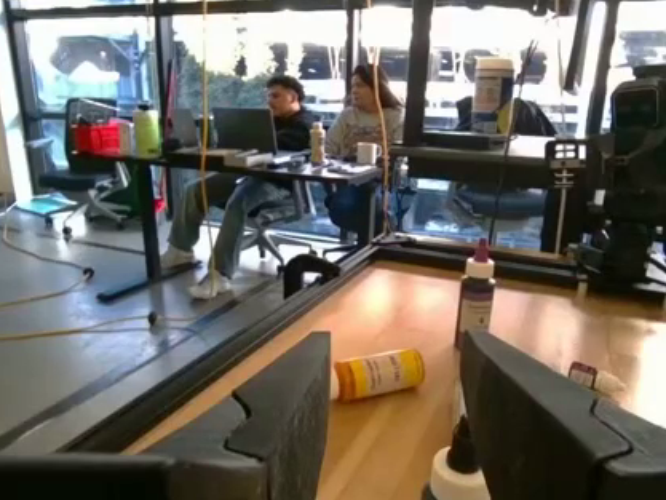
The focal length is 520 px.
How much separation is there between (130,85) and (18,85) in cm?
123.3

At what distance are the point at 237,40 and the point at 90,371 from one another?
2384 mm

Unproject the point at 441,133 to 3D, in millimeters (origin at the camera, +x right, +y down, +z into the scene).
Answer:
(253, -269, 1194)

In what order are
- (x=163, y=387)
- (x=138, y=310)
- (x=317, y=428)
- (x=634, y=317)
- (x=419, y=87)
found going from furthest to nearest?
(x=138, y=310) > (x=419, y=87) > (x=634, y=317) > (x=163, y=387) > (x=317, y=428)

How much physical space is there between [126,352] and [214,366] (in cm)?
221.9

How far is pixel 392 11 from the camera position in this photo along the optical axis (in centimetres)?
279.8

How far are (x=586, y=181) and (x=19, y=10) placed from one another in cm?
536.7

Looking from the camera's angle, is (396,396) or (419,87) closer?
(396,396)

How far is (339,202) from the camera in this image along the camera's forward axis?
2827 mm

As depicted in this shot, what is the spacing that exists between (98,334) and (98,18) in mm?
2885

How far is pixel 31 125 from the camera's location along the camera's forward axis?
4.807 meters

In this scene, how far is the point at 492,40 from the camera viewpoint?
7.501 ft

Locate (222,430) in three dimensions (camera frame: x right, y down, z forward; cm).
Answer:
(-1.4, 2.3, 6.4)

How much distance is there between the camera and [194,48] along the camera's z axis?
380.8 centimetres

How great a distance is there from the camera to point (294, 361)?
3.46 inches

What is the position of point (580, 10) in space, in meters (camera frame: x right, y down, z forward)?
(0.684, -0.661, 1.405)

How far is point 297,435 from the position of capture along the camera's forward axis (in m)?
0.065

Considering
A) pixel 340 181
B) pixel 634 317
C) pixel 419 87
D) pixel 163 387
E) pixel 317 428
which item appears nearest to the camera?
pixel 317 428

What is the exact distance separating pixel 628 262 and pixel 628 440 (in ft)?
2.402

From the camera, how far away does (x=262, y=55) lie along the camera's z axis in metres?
3.531

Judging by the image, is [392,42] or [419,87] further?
[392,42]

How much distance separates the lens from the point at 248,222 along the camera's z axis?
3.706 m
